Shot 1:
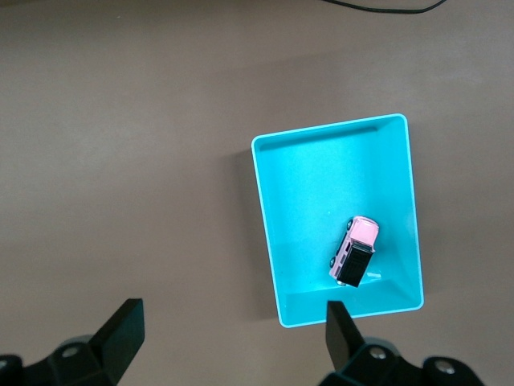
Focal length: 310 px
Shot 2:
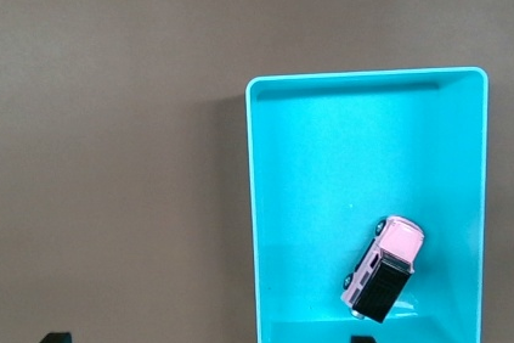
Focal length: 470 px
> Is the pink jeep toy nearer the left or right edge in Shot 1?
Right.
